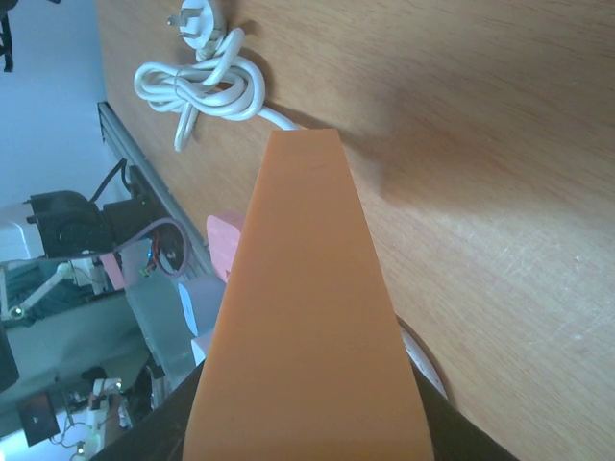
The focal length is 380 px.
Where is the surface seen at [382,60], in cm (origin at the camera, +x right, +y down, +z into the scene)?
(3.6, -7.7, 17.4)

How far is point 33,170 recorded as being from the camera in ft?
2.38

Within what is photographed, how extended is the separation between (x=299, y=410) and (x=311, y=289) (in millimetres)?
24

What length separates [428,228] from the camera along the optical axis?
0.18 metres

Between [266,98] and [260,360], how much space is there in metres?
0.23

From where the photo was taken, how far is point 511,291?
0.15 meters

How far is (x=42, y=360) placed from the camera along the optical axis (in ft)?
9.28

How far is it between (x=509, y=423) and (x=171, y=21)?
320mm

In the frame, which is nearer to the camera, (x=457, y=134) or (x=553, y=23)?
(x=553, y=23)

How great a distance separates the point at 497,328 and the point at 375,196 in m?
0.09

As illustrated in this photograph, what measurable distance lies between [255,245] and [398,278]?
0.13 m

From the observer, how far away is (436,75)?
15.4 centimetres

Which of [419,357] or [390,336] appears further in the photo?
[419,357]

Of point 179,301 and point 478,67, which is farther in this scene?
point 179,301

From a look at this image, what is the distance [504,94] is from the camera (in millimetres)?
135

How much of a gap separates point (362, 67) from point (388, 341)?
0.16 m

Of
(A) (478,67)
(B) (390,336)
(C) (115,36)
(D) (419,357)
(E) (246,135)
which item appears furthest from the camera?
(C) (115,36)

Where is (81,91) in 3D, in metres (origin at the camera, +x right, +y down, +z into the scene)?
(-0.410, -0.250, 0.687)

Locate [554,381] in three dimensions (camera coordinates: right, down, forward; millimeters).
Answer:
(99, 61, 147)

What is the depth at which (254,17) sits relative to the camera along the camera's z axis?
246 millimetres

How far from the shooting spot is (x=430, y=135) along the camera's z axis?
16.4cm

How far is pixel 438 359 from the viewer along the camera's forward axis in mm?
194

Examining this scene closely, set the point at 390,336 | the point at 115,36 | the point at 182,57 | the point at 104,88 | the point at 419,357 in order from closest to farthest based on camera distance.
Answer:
the point at 390,336
the point at 419,357
the point at 182,57
the point at 115,36
the point at 104,88
